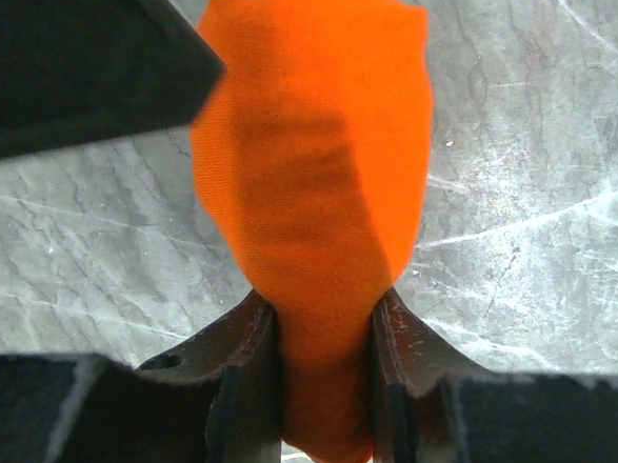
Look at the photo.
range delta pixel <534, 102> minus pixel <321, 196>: 3.8 cm.
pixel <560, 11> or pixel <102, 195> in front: Pixel <560, 11>.
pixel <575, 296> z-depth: 15.3 cm.
